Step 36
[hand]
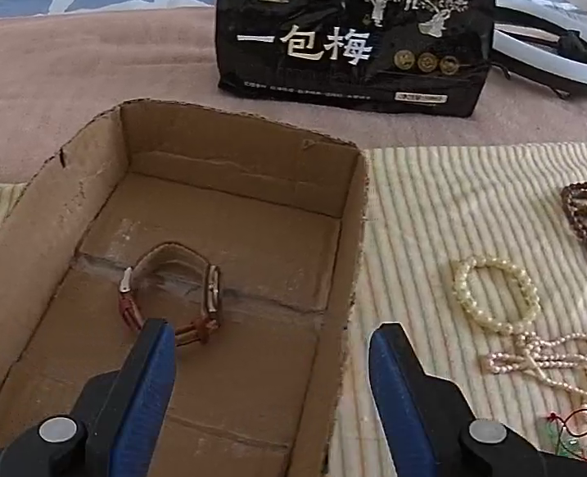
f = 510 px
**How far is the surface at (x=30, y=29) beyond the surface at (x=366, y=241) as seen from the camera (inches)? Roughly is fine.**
6 inches.

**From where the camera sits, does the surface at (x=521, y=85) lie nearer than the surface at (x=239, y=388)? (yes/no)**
No.

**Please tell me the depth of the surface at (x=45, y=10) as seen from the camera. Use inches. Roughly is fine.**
22 inches.

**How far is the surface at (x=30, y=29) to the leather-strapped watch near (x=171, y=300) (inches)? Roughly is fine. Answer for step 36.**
16 inches.

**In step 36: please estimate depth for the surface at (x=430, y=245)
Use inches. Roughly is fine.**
13 inches.

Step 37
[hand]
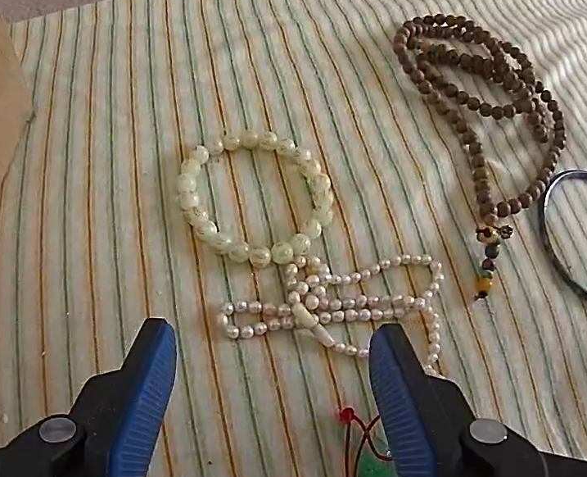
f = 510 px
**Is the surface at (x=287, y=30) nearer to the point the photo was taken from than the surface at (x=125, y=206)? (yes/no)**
No.

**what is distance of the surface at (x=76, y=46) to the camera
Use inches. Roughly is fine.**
9 inches.

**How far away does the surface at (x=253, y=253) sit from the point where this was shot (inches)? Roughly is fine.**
7 inches.

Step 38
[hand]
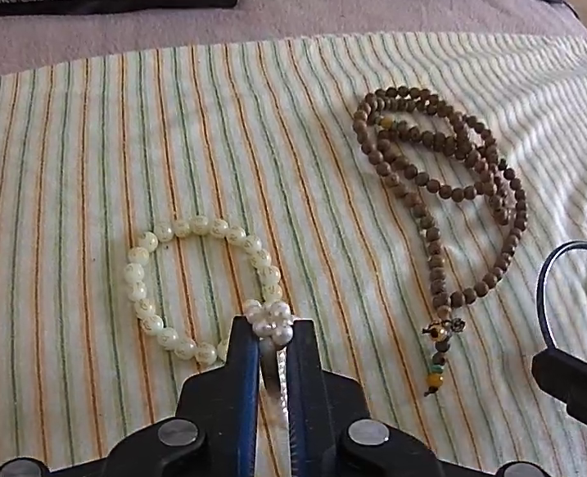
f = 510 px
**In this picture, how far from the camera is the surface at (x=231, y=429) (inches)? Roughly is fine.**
3 inches.

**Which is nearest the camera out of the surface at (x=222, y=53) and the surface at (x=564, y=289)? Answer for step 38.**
The surface at (x=564, y=289).

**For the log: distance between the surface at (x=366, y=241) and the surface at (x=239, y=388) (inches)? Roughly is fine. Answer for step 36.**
5 inches.

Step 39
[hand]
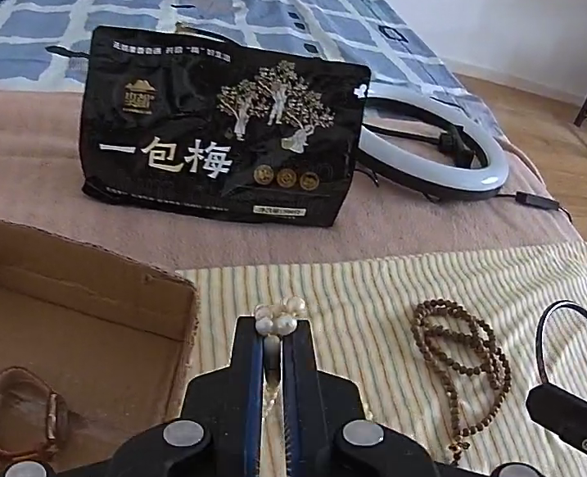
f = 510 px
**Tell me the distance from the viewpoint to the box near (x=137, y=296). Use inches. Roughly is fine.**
12 inches.

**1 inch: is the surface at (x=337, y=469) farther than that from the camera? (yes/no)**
Yes.

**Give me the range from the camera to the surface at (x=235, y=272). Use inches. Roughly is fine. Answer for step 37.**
7 inches.

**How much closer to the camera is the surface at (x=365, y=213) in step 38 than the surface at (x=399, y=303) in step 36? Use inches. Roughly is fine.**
3 inches.

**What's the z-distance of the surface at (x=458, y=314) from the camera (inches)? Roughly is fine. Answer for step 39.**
16 inches.

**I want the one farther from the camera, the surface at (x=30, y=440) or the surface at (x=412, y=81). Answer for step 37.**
The surface at (x=412, y=81).

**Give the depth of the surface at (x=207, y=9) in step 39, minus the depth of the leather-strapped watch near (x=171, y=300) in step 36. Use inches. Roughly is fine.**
23 inches.

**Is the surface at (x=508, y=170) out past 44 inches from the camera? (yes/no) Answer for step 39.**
No.

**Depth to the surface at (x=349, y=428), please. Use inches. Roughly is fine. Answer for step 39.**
3 inches.

